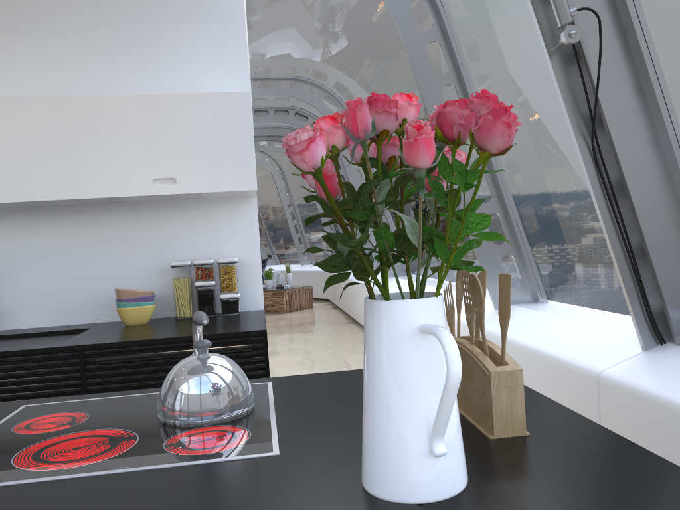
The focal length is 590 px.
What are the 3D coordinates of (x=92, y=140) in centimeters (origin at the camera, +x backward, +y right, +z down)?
(-295, -124, -57)

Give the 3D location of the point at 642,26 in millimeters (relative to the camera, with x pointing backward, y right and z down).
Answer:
(-2214, 1137, -858)

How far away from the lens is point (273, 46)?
237 inches

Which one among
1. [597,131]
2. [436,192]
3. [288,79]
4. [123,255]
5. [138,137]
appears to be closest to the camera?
[436,192]

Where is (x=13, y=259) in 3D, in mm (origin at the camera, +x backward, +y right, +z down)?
(-3230, -1790, 24)

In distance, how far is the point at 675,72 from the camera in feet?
7.02

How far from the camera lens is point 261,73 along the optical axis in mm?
6939

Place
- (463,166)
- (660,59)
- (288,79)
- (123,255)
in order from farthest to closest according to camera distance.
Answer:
(288,79), (123,255), (660,59), (463,166)

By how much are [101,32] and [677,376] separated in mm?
3251

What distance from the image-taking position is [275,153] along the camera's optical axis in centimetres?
1228

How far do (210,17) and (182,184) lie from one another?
105cm

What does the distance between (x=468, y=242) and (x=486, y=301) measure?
352cm

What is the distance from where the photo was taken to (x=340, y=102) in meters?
7.23

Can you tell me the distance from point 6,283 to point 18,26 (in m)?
1.40

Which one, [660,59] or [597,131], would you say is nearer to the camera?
[660,59]

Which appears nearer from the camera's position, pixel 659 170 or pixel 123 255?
pixel 659 170

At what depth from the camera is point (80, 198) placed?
2.95 metres

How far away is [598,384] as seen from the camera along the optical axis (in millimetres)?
2382

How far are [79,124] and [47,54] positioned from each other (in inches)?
24.4

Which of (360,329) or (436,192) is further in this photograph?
(360,329)

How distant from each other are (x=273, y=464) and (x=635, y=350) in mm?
1961

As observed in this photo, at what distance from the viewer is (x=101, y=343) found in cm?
252

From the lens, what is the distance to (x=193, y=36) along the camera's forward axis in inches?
132
